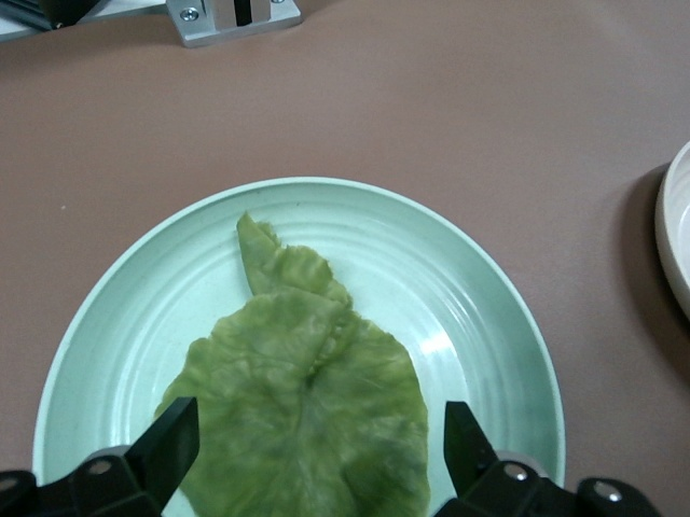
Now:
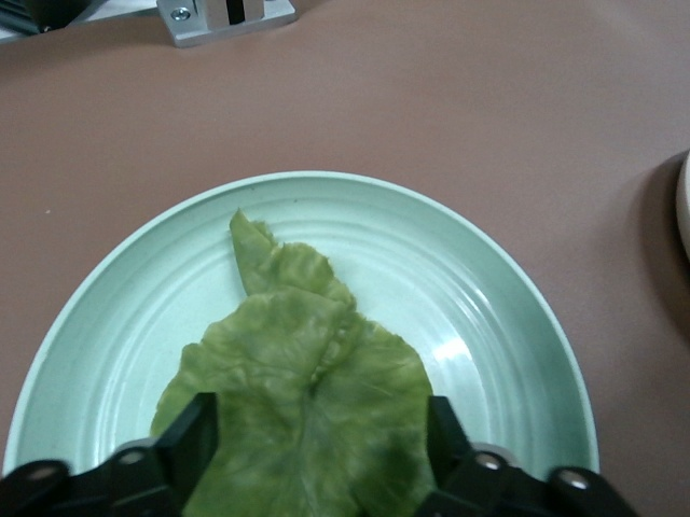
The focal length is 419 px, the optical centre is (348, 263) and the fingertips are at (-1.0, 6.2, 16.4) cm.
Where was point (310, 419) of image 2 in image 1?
[307, 408]
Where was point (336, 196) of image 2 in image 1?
[336, 201]
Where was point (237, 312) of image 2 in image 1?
[243, 310]
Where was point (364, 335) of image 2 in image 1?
[359, 332]
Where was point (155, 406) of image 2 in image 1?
[162, 396]
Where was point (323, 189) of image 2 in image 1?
[325, 193]
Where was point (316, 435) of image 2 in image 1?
[312, 422]
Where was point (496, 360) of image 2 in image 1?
[479, 358]
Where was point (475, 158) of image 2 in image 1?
[469, 165]
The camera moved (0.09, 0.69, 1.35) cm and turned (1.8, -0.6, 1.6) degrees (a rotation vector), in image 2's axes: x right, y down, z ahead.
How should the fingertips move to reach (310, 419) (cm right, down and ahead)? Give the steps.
Same point in image 1: (307, 408)
Lens distortion: small
Corrected for the turn = (307, 408) rotated by (-1.8, 0.6, -1.6) degrees = (315, 424)
Parallax in x = 315 - 310 = 5 px, too small to triangulate
Depth by eye ~ 15.3 cm
Right of the camera = (x - centre x) * depth / focal length = (310 - 348) * 15.3 / 419 = -1.4 cm
Down from the camera = (y - centre y) * depth / focal length = (419 - 263) * 15.3 / 419 = 5.7 cm
From the fingertips = (right, down, depth) - fingertips = (-1.4, 5.7, 15.3) - (-1.0, 6.2, 16.4) = (-0.4, -0.5, -1.1) cm
Between the fingers? yes
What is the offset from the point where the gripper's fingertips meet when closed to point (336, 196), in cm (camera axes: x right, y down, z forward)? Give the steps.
Same point in image 1: (336, 201)
Lens distortion: small
Corrected for the turn = (336, 201) rotated by (-1.8, 0.6, -1.6) degrees = (339, 215)
Parallax in y = 215 - 196 = 19 px
Pixels from centre = 215 - 263 = -48 px
Depth = (focal length * move down - pixels from centre * move ahead) / parallax = (419 * 0.69 - (-48) * 1.35) / 19 = (289.11 - (-64.8)) / 19 = 353.91 / 19 = 18.6 cm
Right of the camera = (x - centre x) * depth / focal length = (336 - 348) * 18.6 / 419 = -0.5 cm
Down from the camera = (y - centre y) * depth / focal length = (196 - 263) * 18.6 / 419 = -3.0 cm
From the fingertips = (right, down, depth) - fingertips = (-0.5, -3.0, 18.6) - (-1.0, 6.2, 16.4) = (0.5, -9.2, 2.2) cm
Between the fingers? no
